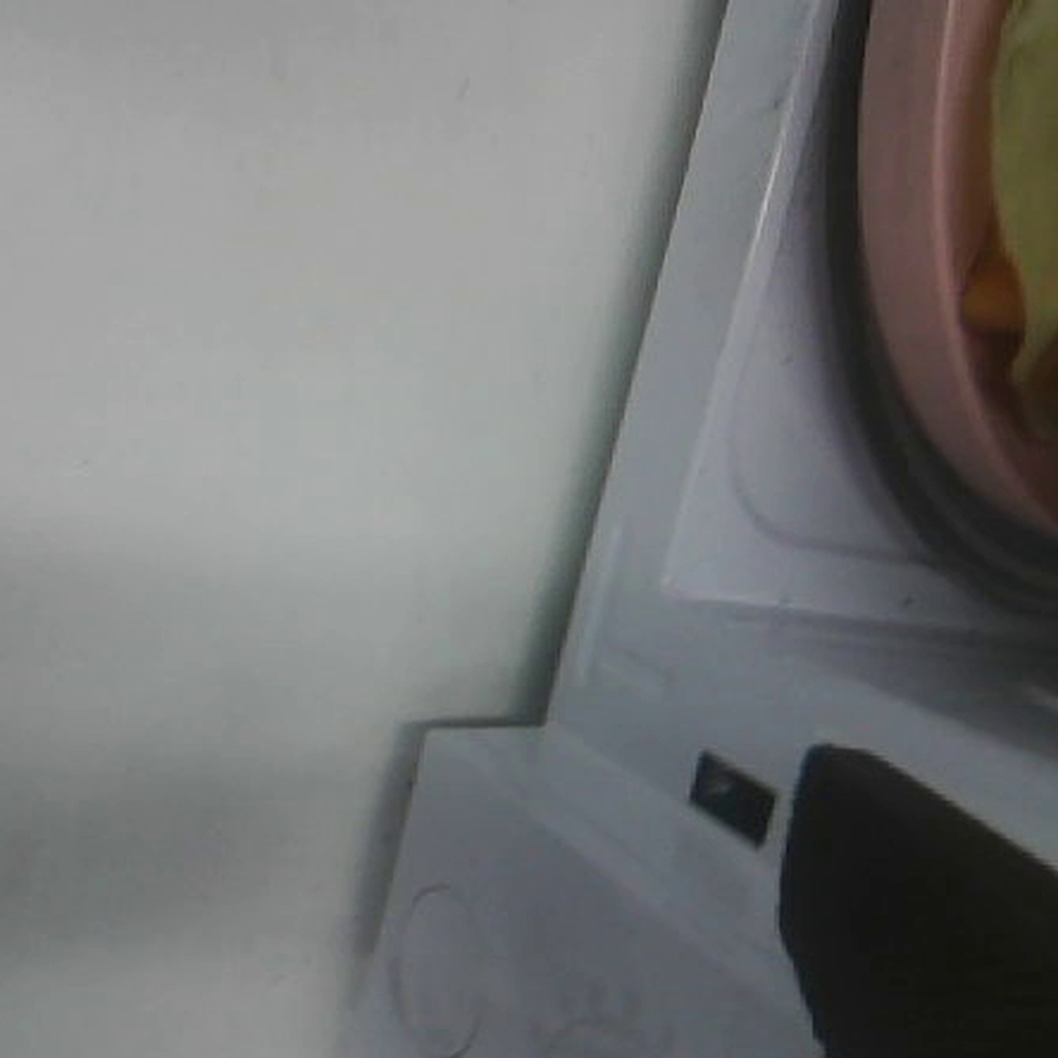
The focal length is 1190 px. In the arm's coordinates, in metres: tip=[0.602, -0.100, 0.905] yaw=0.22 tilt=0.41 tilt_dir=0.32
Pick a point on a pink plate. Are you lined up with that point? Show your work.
Pink plate: at (928, 201)
Where the gripper would land: (62, 451)
Gap right in the image ≈ 0.163 m
Gap up in the image ≈ 0.055 m
Image right, in the arm's axes = (cos(yaw), sin(yaw)) = (cos(0.22), sin(0.22)) = (0.976, 0.218)
Image up, in the arm's axes = (-sin(yaw), cos(yaw)) = (-0.218, 0.976)
Move = gap right * image right + gap up * image up = 0.163 * (0.976, 0.218) + 0.055 * (-0.218, 0.976) = (0.147, 0.089) m
New position = tip + move = (0.602, -0.100) + (0.147, 0.089) = (0.749, -0.011) m
Distance to move = sqrt(0.147^2 + 0.089^2) = 0.172 m
Lined up (within 0.02 m)? 0.172 >= 0.02, so no
